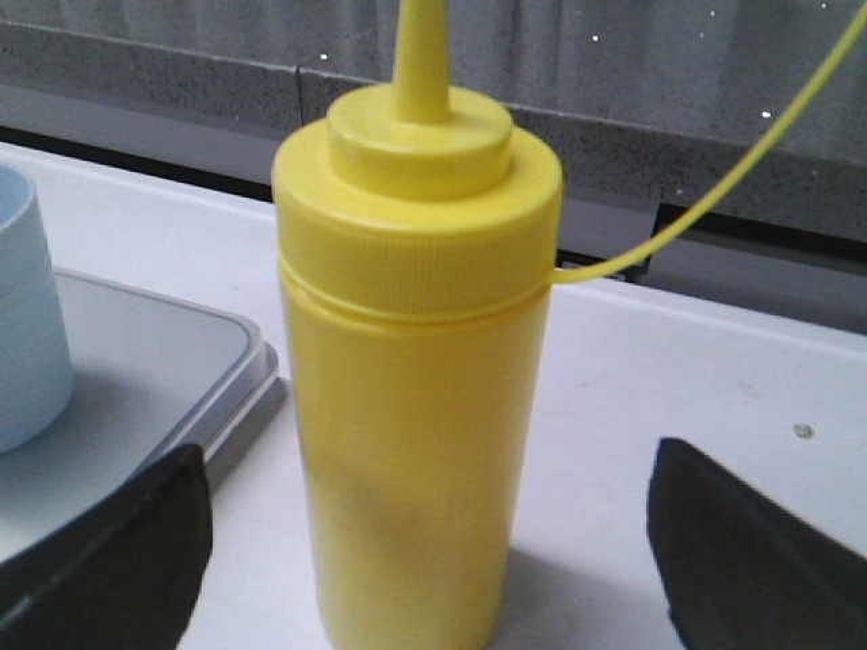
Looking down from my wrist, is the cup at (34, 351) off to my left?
Yes
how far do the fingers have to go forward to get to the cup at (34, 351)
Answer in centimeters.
~10.4 centimeters
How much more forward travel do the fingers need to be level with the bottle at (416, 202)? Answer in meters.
~0.025 meters
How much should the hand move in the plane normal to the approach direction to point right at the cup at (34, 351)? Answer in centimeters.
Left 13.4 centimeters, down 2.0 centimeters
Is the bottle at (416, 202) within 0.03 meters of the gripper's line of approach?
No
